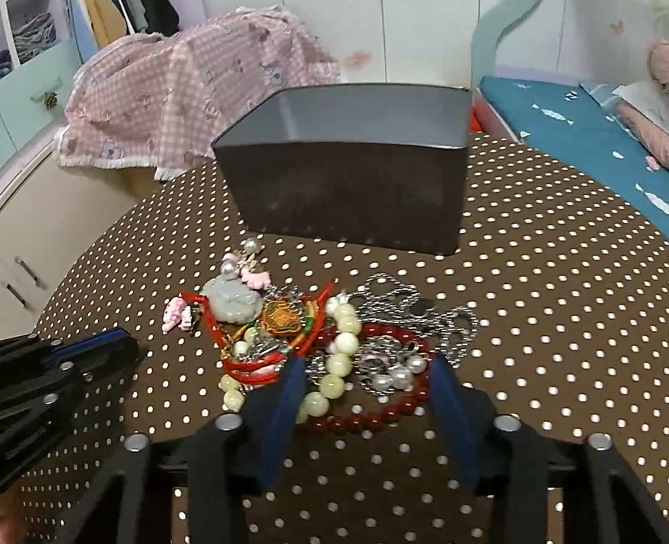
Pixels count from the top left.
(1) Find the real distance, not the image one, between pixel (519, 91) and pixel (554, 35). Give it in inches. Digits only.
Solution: 15.3
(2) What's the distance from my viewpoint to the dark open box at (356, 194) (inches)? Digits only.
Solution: 6.5
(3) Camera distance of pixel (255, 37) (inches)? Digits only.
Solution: 31.1
